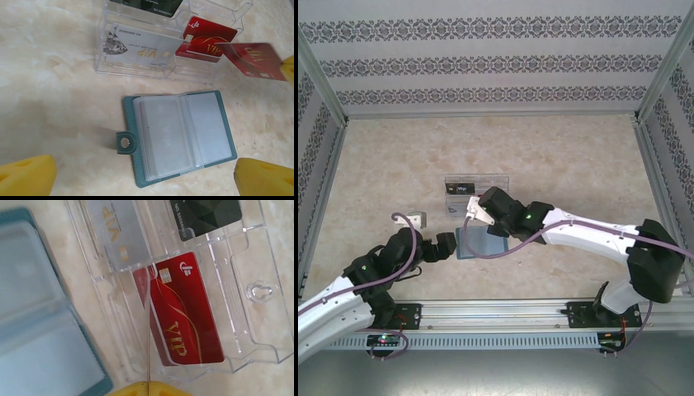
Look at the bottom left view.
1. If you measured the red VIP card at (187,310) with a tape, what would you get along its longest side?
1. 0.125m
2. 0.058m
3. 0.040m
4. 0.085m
4
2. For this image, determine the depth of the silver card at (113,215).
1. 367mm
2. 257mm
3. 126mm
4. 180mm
4
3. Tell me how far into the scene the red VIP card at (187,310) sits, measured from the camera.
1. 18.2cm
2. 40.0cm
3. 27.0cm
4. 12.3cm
1
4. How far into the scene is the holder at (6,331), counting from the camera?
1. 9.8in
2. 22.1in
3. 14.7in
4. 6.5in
4
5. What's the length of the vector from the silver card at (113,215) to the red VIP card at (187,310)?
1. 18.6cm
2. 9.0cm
2
